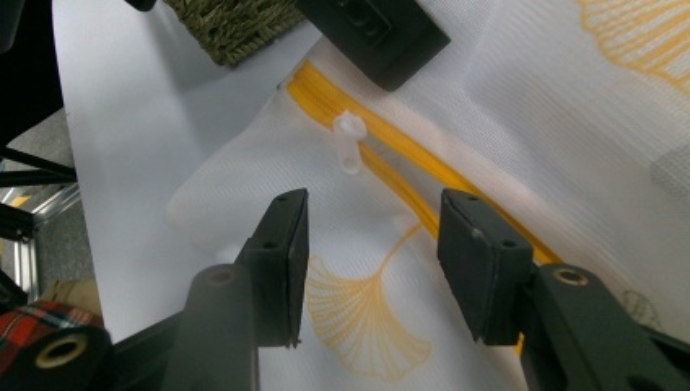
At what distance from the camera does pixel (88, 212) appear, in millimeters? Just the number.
198
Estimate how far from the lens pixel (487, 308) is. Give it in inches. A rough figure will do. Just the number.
3
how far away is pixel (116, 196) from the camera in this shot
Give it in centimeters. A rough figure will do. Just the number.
20
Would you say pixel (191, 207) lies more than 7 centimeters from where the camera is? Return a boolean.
true
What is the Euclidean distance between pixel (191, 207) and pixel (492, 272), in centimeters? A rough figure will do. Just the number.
14
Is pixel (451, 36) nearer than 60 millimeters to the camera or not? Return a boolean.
false
